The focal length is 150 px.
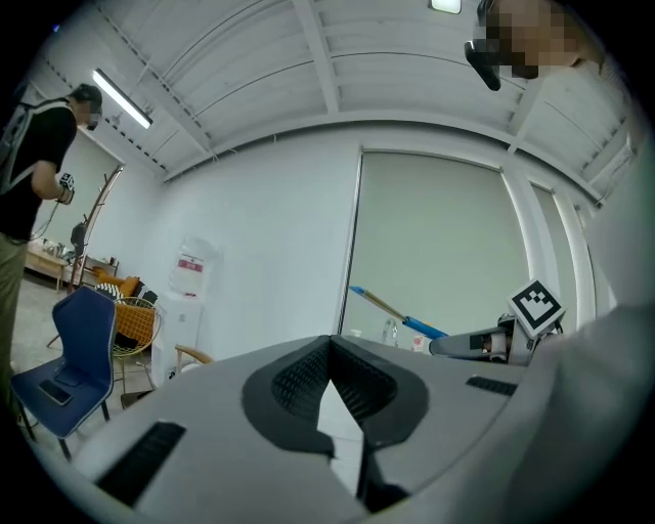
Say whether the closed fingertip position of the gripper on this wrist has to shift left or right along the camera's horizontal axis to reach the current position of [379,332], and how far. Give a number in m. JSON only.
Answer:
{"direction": "right", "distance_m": 0.308}

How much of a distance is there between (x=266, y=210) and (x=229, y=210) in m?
0.453

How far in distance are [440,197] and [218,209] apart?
2034mm

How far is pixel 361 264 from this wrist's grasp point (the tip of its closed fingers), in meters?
0.942

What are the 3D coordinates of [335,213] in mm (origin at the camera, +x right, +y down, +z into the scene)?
(50, -330, 1007)

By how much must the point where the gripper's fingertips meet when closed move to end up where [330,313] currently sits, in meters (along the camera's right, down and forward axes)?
(0.005, 0.231, 0.721)

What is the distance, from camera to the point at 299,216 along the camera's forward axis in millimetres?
1066

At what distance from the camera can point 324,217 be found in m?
1.016

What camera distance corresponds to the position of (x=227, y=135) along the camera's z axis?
4.945ft

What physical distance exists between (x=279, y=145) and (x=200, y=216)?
117.5cm

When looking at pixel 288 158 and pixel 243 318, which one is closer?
pixel 243 318

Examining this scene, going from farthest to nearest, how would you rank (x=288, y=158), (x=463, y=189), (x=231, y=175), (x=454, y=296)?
(x=231, y=175), (x=288, y=158), (x=463, y=189), (x=454, y=296)

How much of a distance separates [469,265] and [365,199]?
0.913m

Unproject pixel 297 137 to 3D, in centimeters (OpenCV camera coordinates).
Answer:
(-33.1, -136.5, 140.3)

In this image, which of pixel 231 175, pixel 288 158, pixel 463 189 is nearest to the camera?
pixel 463 189

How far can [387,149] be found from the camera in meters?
1.222

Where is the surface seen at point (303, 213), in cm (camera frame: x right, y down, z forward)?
(-17.2, -35.1, 106.5)

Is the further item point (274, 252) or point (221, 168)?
point (221, 168)

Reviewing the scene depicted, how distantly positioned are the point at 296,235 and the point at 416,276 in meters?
0.839

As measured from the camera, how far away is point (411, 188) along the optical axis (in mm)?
1102

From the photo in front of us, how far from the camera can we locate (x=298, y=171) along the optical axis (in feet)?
3.987

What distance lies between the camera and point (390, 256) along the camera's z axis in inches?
39.27

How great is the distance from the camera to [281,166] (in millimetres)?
1290

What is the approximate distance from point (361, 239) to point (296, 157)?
102.3 cm

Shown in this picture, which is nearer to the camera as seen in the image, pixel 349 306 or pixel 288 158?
pixel 349 306

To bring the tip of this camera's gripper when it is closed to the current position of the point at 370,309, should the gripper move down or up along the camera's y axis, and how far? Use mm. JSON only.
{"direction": "down", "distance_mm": 244}

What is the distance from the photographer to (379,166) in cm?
122.9
